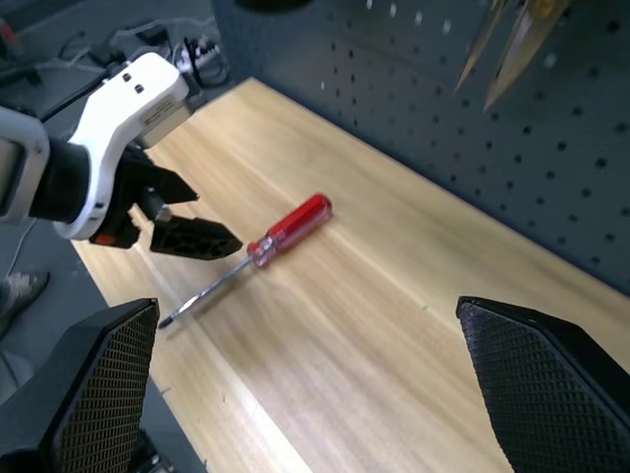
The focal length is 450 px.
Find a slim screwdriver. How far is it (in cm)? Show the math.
Position in the image: (315, 211)
Edge pixels: (161, 328), (330, 201)
Apparent size = √((330 − 161)² + (328 − 201)²) = 211 px
True size ≈ 18.0 cm
Distance = focal length × true size / apparent size = 450 × 18.0 / 211 = 38.4 cm
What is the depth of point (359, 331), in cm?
33.0
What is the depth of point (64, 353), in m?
0.073
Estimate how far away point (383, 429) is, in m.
0.284
